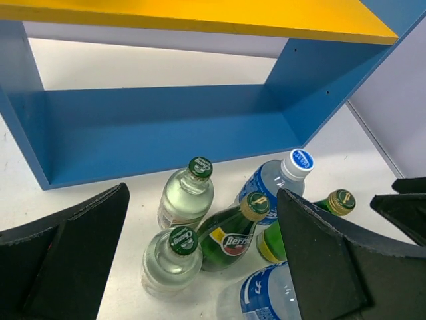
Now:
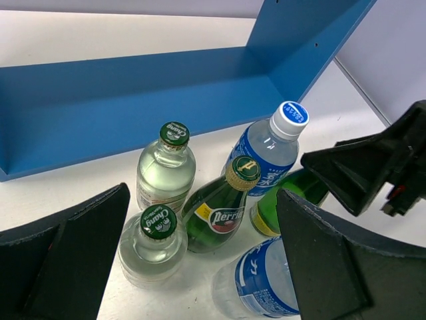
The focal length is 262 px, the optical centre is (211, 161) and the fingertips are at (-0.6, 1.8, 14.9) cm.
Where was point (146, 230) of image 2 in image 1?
[173, 246]
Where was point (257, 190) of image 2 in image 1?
[265, 220]
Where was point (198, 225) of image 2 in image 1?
[211, 246]
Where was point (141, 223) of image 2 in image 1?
[169, 240]
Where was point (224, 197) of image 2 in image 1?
[237, 224]
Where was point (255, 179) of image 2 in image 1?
[265, 212]
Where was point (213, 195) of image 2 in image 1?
[227, 221]
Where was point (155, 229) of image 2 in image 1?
[180, 246]
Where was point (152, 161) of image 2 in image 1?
[178, 187]
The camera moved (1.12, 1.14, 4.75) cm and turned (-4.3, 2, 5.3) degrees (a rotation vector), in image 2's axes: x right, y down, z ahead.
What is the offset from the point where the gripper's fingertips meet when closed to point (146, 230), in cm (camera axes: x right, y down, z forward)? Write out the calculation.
Same point in image 1: (173, 246)
Lens distortion: small
With the camera's turn undone = (173, 246) rotated by (4.3, -2, -5.3) degrees = (172, 229)
Shift in x = 172 - 146 = 26 px
Pixels from centre = 172 - 211 = -39 px
Depth = (focal length × move right - pixels from centre × move ahead) / shift = (262 × 1.12 - (-39) × 4.75) / 26 = (293.44 - (-185.25)) / 26 = 478.69 / 26 = 18.4 cm
Right of the camera = (x - centre x) × depth / focal length = (146 - 211) × 18.4 / 262 = -4.6 cm
Down from the camera = (y - centre y) × depth / focal length = (230 - 161) × 18.4 / 262 = 4.8 cm
From the fingertips = (right, down, depth) - fingertips = (-4.6, 4.8, 18.4) - (-0.6, 1.8, 14.9) = (-4.0, 3.0, 3.5) cm
Would the fingertips close on that exact spot? no
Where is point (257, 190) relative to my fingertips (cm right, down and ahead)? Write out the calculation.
Same point in image 1: (265, 220)
Lens distortion: small
With the camera's turn undone = (265, 220) rotated by (4.3, -2, -5.3) degrees = (259, 195)
Shift in y = 195 - 190 = 5 px, too small to triangulate
Depth by eye ≈ 29.3 cm
Right of the camera = (x - centre x) × depth / focal length = (257 - 211) × 29.3 / 262 = 5.1 cm
Down from the camera = (y - centre y) × depth / focal length = (190 - 161) × 29.3 / 262 = 3.2 cm
From the fingertips = (right, down, depth) - fingertips = (5.1, 3.2, 29.3) - (-0.6, 1.8, 14.9) = (5.7, 1.4, 14.4) cm
Would the fingertips close on that exact spot? no
